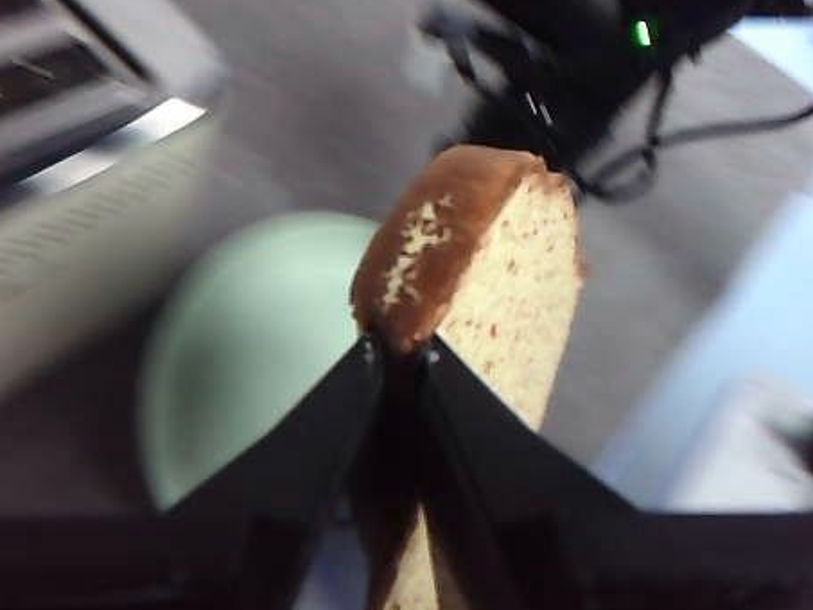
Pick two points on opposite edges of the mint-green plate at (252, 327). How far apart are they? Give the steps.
Physical size ≈ 21.3 cm
Edge pixels: (139, 446), (357, 217)
Size in the image = √((357 - 139)² + (446 - 217)²) = 316 px
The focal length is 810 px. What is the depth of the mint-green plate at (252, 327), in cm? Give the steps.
Depth = focal length · physical size / size in the image = 810 · 21.3 / 316 = 54.6 cm
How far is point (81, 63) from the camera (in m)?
0.376
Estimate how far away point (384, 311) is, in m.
0.124
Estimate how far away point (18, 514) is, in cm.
41.0
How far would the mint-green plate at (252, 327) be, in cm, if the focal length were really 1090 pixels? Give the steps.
Depth = focal length · physical size / size in the image = 1090 · 21.3 / 316 = 73.5 cm
